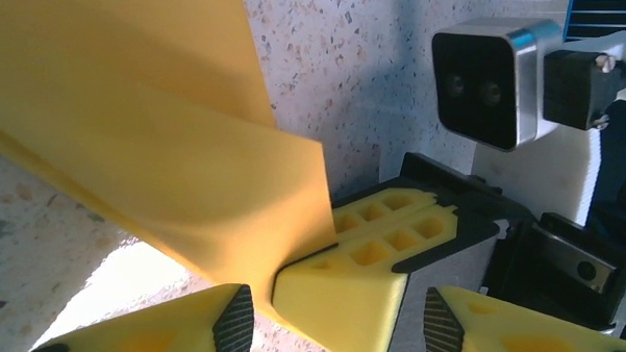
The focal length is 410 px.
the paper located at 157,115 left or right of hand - Left.
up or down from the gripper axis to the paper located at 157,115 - Up.
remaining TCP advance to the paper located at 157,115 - 2 cm.
